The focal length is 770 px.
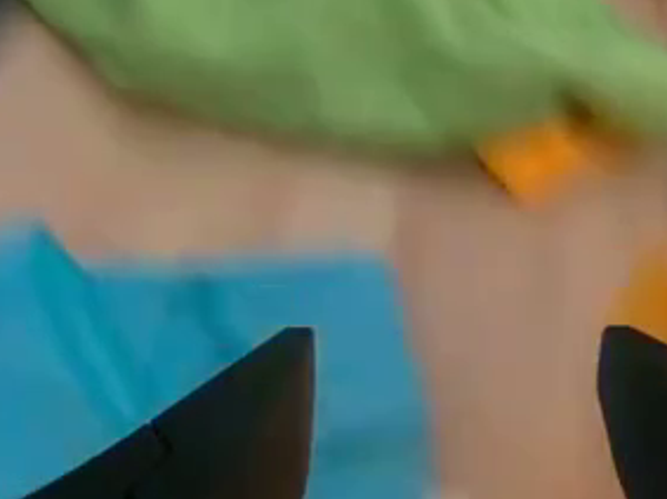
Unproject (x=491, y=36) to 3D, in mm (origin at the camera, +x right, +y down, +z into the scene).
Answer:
(71, -95, 332)

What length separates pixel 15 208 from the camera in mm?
303

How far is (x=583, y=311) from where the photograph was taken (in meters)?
0.312

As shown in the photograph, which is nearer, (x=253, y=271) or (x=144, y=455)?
(x=144, y=455)

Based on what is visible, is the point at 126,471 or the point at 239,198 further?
the point at 239,198

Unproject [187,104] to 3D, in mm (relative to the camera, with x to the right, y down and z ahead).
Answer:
(-63, -63, 338)

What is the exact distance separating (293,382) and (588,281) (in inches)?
10.22

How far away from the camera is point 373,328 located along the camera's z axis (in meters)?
0.275

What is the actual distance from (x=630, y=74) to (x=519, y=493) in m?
0.192

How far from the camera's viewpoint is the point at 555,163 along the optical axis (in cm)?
34.4

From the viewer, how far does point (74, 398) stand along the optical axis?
0.250 meters

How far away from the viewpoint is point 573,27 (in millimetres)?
354

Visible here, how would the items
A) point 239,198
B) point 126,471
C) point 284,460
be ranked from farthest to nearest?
point 239,198, point 284,460, point 126,471

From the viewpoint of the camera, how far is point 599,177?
35.9 cm

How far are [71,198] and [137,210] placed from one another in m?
0.026

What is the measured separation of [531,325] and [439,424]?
0.061 meters

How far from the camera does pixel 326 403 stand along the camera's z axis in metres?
0.252

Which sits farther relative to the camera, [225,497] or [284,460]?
[284,460]

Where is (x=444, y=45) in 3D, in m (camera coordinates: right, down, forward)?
(0.049, -0.090, 0.331)

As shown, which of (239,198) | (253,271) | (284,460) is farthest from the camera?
(239,198)

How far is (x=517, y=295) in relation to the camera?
0.312 meters

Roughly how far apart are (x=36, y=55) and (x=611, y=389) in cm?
32.2

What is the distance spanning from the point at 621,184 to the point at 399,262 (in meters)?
0.125
